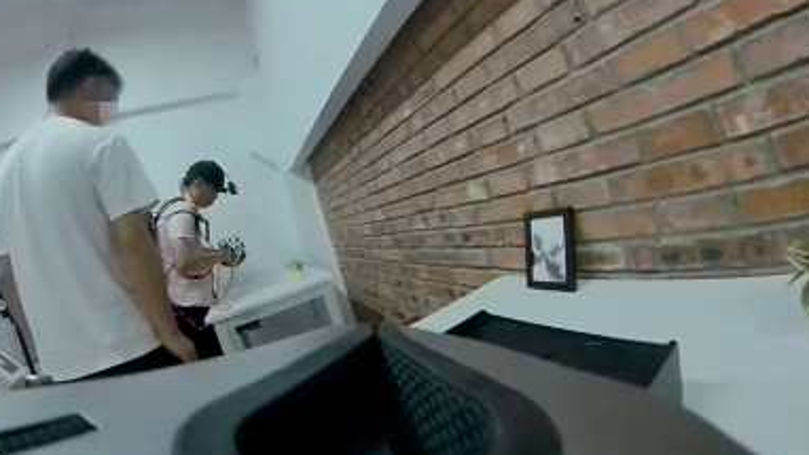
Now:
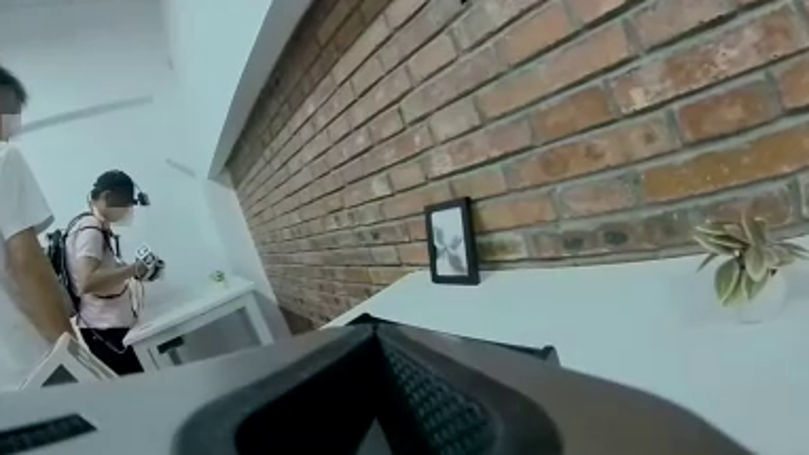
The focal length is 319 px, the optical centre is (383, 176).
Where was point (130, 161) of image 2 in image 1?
[219, 152]
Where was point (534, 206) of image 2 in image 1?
[637, 219]
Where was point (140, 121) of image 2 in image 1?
[227, 115]
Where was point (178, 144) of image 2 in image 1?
[262, 139]
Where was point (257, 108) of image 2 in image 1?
[347, 108]
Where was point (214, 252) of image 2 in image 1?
[292, 242]
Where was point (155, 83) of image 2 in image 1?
[241, 80]
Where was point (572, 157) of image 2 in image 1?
[678, 175]
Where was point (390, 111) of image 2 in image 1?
[494, 119]
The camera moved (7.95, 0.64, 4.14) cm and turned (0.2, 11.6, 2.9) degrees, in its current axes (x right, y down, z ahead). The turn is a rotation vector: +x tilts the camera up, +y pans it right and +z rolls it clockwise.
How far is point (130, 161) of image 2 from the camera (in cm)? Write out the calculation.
Match in image 1: (219, 152)
Lens distortion: too large to triangulate
Depth by eye ≈ 180.4 cm
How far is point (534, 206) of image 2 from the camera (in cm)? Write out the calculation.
Match in image 1: (637, 219)
Lens distortion: too large to triangulate
Depth by eye ≈ 45.8 cm
